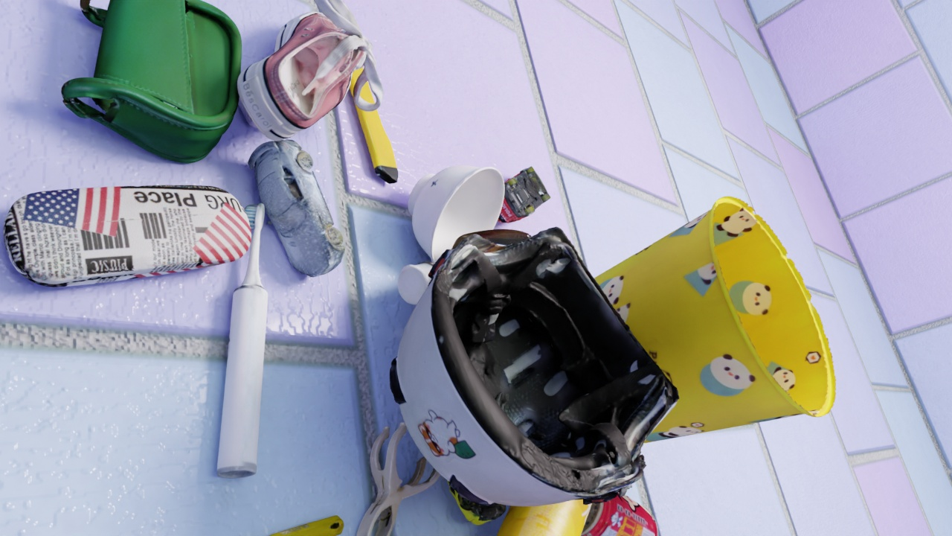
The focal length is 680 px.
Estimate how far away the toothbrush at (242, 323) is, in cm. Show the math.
Opposite edges: (256, 207), (235, 477)
Real size across the view ≈ 20.5 cm
Size in the image = √((256 - 235)² + (477 - 207)²) = 271 px
Distance from the camera = focal length · real size / size in the image = 680 · 20.5 / 271 = 51.4 cm
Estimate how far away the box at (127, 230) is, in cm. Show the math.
Opposite edges: (4, 240), (250, 223)
Real size across the view ≈ 17.4 cm
Size in the image = √((250 - 4)² + (240 - 223)²) = 247 px
Distance from the camera = focal length · real size / size in the image = 680 · 17.4 / 247 = 47.9 cm
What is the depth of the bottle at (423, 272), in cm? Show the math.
Opposite edges: (403, 300), (519, 231)
Real size across the view ≈ 13.5 cm
Size in the image = √((519 - 403)² + (300 - 231)²) = 135 px
Distance from the camera = focal length · real size / size in the image = 680 · 13.5 / 135 = 68.0 cm
